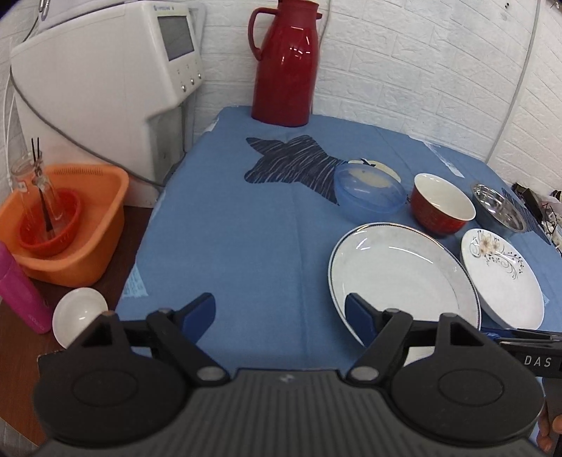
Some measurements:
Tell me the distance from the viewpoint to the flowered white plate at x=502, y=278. 30.2 cm.
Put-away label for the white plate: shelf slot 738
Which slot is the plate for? Shelf slot 738
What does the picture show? A black gripper is in front of a blue table holding plates, bowls and a red jug, with a white appliance and an orange basin to the left.
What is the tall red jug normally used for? It is normally used for holding and pouring drinks.
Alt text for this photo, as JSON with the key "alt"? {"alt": "Plates, bowls and a red jug on a blue table, seen past a black gripper"}
